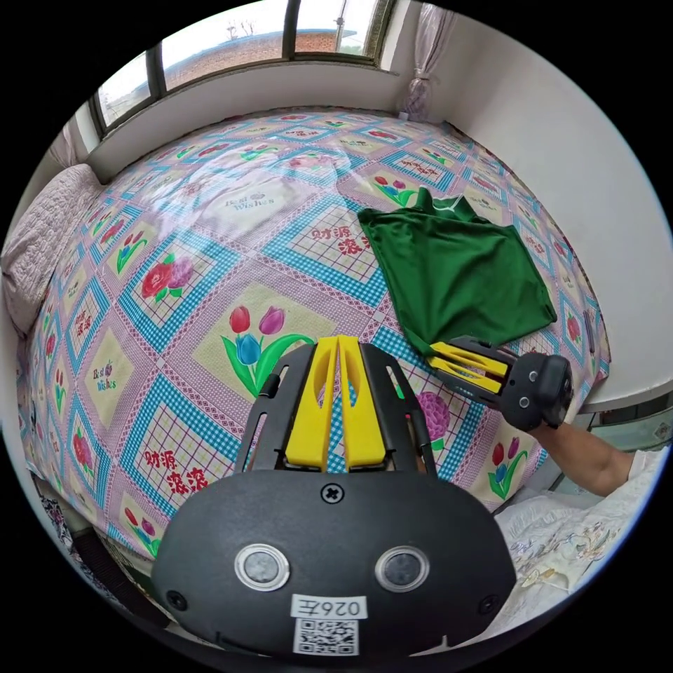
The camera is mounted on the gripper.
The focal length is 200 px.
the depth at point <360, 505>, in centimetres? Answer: 4.3 cm.
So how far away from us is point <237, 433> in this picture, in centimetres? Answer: 25.6 cm.
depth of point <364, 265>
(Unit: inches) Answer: 14.0 in.
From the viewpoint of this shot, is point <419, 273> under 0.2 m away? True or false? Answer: False.
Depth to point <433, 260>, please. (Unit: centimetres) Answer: 37.6 cm.
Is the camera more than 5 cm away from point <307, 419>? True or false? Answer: True.
